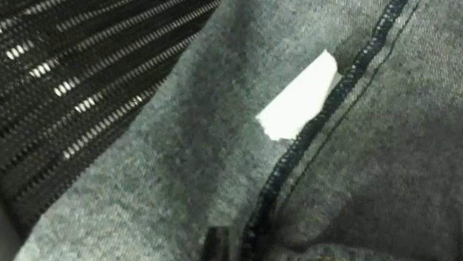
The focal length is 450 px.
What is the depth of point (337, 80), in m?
0.19
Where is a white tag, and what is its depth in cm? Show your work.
Location: (294, 106)
Endpoints: (268, 134), (336, 65)
Size in pixels = √((336 - 268)² + (134 - 65)²) = 97 px
Actual size ≈ 4.2 cm
Depth = focal length × actual size / size in pixels = 450 × 4.2 / 97 = 19.5 cm
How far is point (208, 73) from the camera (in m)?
0.20
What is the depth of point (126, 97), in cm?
19.1
